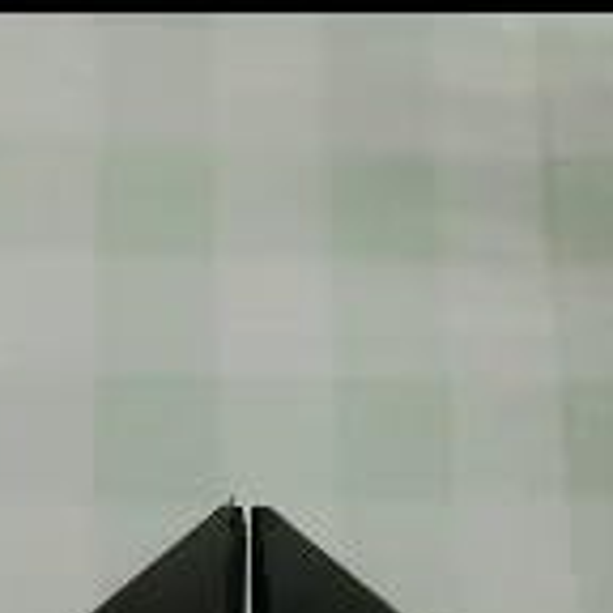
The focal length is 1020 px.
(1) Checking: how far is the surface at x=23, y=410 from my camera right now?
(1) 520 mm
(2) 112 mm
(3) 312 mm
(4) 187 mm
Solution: 3
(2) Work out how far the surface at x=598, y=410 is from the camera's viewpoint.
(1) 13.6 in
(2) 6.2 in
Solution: 1
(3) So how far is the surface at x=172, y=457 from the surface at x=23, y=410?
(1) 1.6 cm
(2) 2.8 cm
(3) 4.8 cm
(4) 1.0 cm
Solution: 3
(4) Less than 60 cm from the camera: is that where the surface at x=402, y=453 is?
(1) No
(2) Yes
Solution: 2
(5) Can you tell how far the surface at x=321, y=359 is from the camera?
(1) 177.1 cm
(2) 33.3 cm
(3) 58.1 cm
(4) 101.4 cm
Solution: 2
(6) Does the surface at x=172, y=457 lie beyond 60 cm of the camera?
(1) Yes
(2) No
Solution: 2
